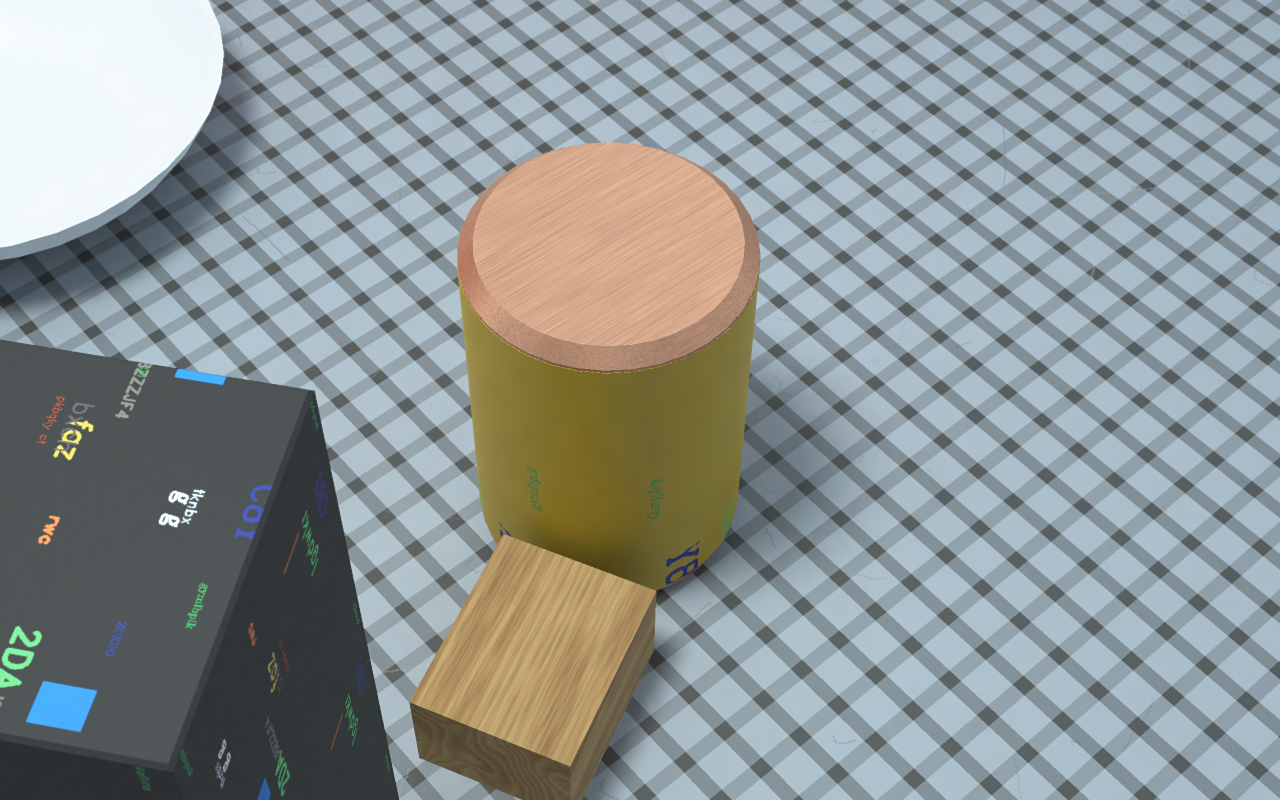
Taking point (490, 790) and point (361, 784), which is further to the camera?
point (490, 790)

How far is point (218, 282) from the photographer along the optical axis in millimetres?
591

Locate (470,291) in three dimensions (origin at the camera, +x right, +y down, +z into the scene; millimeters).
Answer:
(-40, -26, 450)

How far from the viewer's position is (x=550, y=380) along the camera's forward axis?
0.444 meters

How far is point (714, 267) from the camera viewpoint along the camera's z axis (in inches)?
17.78

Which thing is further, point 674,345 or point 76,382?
point 674,345

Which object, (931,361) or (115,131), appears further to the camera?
(115,131)

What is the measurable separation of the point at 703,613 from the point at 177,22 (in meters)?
0.272

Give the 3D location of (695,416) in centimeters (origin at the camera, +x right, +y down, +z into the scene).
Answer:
(1.4, 0.4, 46.3)

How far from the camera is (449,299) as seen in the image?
1.929 ft

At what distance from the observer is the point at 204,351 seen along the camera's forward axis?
0.574 meters

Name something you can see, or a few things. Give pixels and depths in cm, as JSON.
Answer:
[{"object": "block", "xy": [534, 674], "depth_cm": 47.4}]

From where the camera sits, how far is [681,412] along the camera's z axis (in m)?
0.458

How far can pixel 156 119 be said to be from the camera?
621 mm

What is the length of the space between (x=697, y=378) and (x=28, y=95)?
0.302m

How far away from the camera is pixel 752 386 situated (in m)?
0.569

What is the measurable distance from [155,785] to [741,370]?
0.229 m

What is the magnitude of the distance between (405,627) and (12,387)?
22.2 cm
